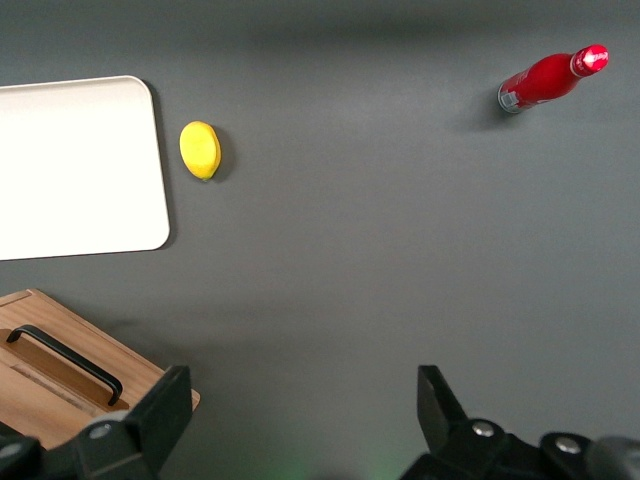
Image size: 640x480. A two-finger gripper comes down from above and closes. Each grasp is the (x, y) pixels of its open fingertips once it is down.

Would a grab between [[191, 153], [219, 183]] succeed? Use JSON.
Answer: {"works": false, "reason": "finger_hits_object"}

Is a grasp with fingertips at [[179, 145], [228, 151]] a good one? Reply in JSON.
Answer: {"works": true}

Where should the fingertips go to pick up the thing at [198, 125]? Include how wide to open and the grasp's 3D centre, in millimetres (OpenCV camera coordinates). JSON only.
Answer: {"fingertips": [[178, 149], [229, 156]], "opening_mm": 80, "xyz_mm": [-187, -136, 597]}

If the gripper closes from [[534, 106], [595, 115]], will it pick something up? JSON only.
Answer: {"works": false, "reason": "misses"}

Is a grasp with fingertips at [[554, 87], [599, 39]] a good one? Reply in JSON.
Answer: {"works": true}

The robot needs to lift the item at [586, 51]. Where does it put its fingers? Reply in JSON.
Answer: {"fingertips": [[565, 47], [579, 90]]}

